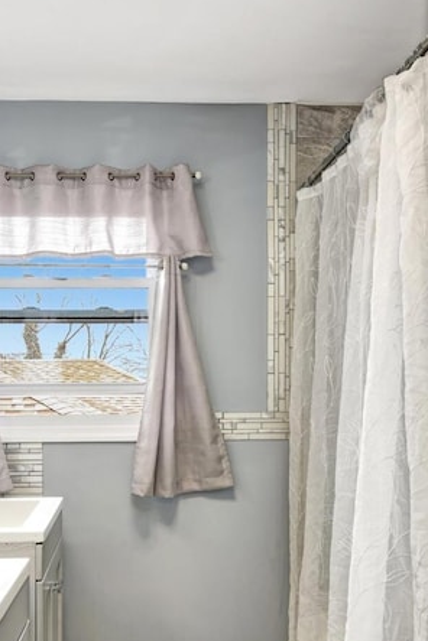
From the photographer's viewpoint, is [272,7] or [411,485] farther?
[272,7]

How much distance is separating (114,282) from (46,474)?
0.84 metres

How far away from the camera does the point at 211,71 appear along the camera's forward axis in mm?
2836

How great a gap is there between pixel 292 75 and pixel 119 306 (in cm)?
110

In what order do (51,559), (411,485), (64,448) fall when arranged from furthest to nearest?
(64,448)
(51,559)
(411,485)

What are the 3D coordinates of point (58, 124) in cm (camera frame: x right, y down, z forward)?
(-64, -78, 304)

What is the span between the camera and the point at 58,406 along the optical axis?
2.95 meters

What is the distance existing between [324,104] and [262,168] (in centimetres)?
37

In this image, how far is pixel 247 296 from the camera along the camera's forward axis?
308cm

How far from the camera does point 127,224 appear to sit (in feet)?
9.75

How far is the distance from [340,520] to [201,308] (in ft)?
4.01

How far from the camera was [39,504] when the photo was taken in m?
2.41

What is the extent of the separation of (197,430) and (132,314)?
557 mm

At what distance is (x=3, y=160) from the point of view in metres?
3.00

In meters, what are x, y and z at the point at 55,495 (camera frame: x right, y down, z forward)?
(-0.65, 0.72, 2.88)

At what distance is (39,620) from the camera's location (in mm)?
1901

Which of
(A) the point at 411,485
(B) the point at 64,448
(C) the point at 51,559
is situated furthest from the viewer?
(B) the point at 64,448

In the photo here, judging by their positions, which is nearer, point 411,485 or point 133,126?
point 411,485

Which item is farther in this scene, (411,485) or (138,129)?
(138,129)

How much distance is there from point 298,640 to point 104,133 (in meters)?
2.10

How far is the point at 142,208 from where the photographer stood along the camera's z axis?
2970mm

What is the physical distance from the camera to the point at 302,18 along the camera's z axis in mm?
2482

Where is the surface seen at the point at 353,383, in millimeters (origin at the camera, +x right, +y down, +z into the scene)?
(382, 181, 2066)
